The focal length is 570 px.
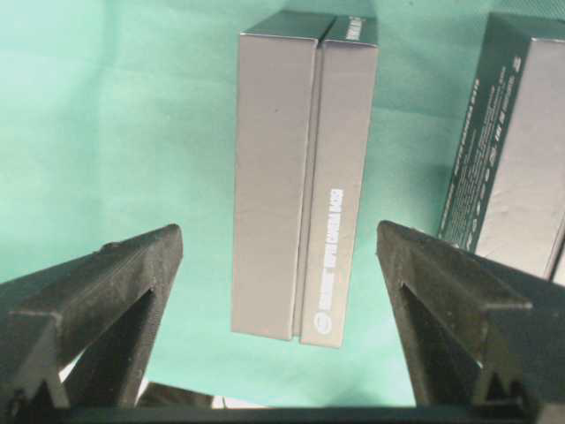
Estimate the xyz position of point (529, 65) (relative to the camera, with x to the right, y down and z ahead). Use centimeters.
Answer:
(9.1, -5.6, 20.8)

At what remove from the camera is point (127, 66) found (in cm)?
32.5

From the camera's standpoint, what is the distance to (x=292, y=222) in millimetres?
242

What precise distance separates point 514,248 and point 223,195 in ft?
0.55

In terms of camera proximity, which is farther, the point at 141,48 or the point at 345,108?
the point at 141,48

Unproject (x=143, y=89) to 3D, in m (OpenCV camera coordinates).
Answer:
(-0.077, -0.074, 0.328)

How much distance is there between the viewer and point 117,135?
34.3 cm

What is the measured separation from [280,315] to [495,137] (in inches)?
4.74

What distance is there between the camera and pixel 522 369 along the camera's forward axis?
0.08m

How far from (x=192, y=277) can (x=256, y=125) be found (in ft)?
0.55

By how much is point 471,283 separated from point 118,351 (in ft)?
0.25

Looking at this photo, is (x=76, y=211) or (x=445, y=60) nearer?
(x=445, y=60)

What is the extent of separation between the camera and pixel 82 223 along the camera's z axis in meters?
0.37

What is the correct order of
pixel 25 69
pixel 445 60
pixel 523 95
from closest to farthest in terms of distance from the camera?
pixel 523 95
pixel 445 60
pixel 25 69

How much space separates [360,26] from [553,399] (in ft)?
0.71

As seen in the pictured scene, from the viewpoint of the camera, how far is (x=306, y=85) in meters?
0.22

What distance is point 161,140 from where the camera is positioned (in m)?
0.34

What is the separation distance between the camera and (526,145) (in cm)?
22.1

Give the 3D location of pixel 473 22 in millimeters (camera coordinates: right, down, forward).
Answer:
(97, -98, 285)

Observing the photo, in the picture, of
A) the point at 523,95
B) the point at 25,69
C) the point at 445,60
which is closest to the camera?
the point at 523,95

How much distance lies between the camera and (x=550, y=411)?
0.227 feet

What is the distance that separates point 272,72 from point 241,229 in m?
0.07

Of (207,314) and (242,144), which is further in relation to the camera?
(207,314)
